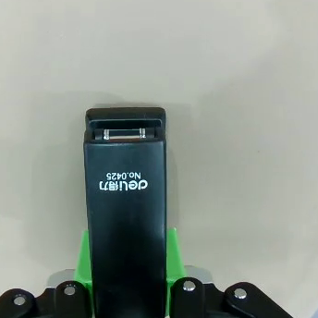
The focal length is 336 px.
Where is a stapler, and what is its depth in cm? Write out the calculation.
Pixel: (125, 224)
Opposite edges: (89, 234), (167, 233)
Apparent span = sqrt((167 - 89)^2 + (234 - 233)^2) = 78 px
Physical span ≈ 2.8 cm
Distance = focal length * physical span / apparent span = 336 * 2.8 / 78 = 12.1 cm
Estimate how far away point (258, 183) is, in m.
0.15
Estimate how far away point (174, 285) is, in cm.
11.9
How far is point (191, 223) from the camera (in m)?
0.16
